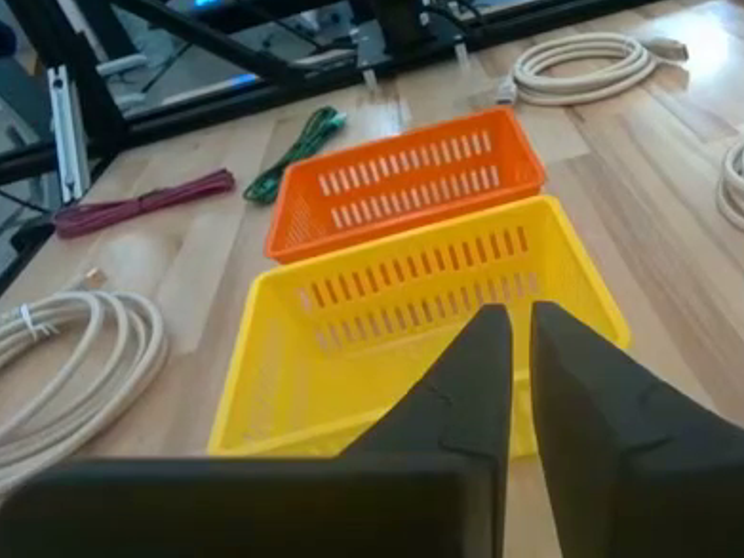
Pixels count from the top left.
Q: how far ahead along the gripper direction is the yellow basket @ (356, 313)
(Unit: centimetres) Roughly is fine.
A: 18 cm
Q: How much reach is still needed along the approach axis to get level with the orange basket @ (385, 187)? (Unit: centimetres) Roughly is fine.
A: 30 cm
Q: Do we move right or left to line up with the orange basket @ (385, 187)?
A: left
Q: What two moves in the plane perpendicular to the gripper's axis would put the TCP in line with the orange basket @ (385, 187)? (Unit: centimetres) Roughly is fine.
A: 6 cm to the left, 7 cm down
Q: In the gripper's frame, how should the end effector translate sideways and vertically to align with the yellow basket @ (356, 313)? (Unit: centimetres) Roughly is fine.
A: 7 cm to the left, 10 cm down
